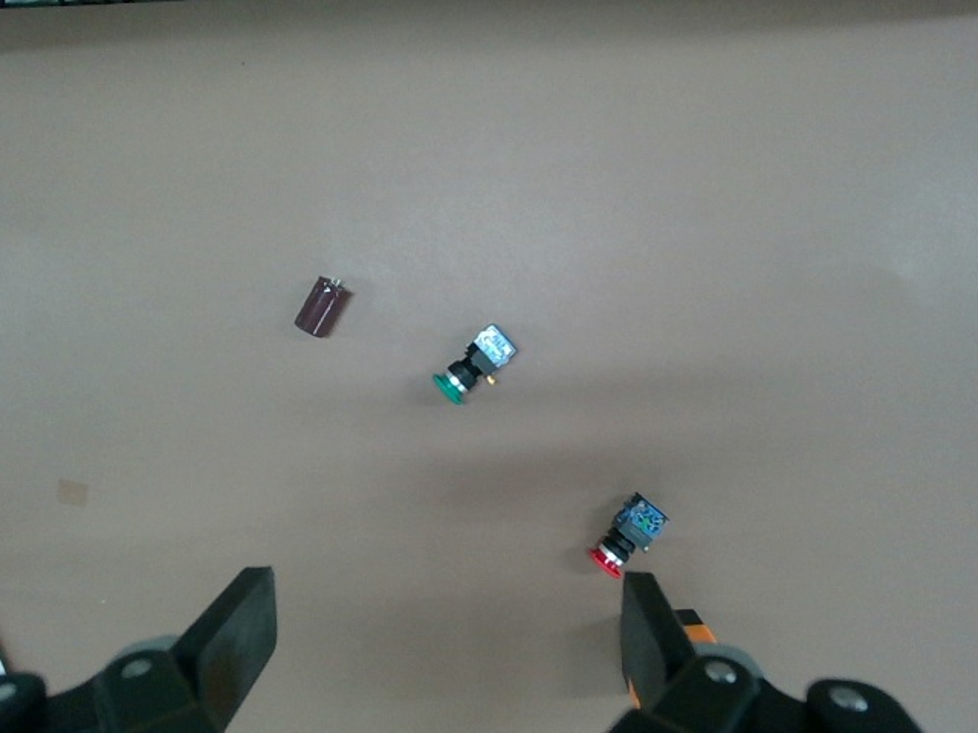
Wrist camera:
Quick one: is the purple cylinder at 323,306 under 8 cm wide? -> yes
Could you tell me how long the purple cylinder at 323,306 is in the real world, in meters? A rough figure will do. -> Roughly 0.06 m.
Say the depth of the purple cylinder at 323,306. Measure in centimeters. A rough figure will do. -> Close to 54 cm.
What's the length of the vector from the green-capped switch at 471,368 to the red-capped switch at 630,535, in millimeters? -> About 218 mm, straight-line.
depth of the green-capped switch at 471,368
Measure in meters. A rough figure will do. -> Approximately 0.55 m.
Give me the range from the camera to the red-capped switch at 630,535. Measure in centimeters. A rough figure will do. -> That's 56 cm.
